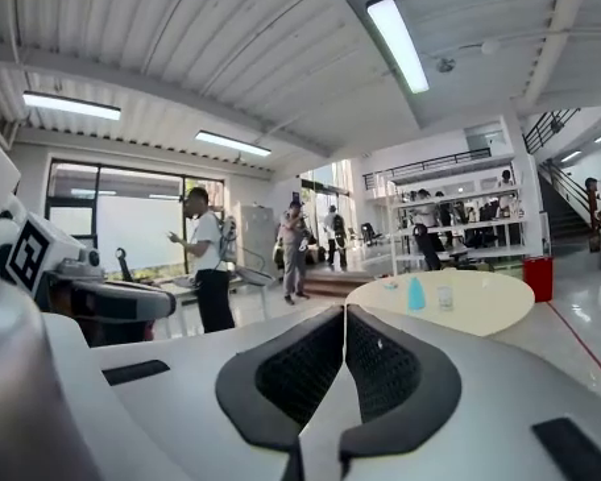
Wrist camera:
1. What depth does the camera see the point at [301, 277] at? A rough figure will do.
11 feet.
2. which one closer to camera, the point at [401, 280] or the point at [277, 146]?
The point at [401, 280].
3. Camera-to-point at [264, 164] range? A rough figure will do.
15 feet.
4. Estimate the distance from the camera to the point at [451, 320]. A rough figure will do.
2 feet.
5. Relative to the camera, is the point at [492, 334] nearer than the point at [461, 119]? Yes or no?
Yes.
6. What's the 3D distance the point at [461, 119] to the point at [401, 280]? A rough figure will do.
10 feet.
